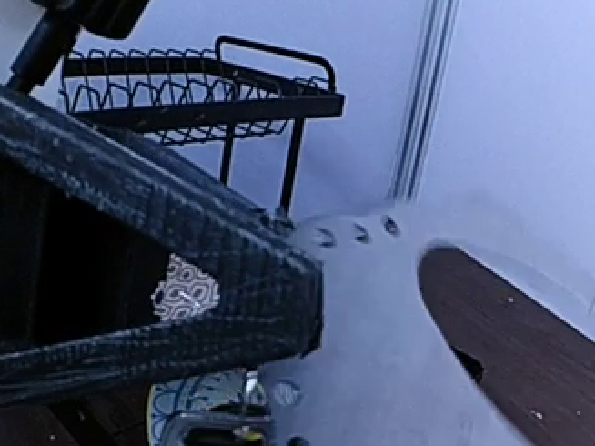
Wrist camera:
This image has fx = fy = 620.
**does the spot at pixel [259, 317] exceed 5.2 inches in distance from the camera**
No

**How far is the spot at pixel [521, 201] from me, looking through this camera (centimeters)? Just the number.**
74.6

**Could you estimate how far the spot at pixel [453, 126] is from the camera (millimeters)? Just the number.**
829

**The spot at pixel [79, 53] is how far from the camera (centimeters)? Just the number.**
56.9

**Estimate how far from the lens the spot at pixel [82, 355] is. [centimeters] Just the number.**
9.7

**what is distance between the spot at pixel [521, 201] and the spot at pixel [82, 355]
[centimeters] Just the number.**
72.3

